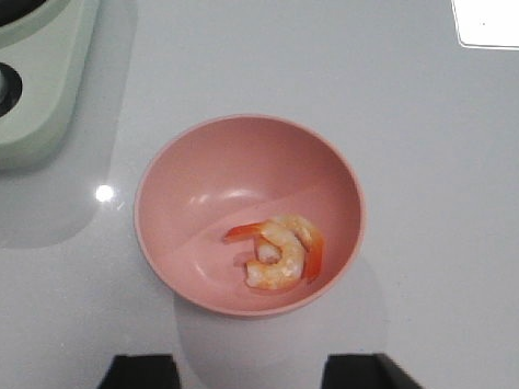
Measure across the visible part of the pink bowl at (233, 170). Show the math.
Actual size ~ 13.3 cm
Edge pixels: (135, 215), (365, 215)
Size in pixels = 365 - 135 = 230 px
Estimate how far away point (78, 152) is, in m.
0.40
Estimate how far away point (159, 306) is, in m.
0.35
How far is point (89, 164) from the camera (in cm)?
39.8
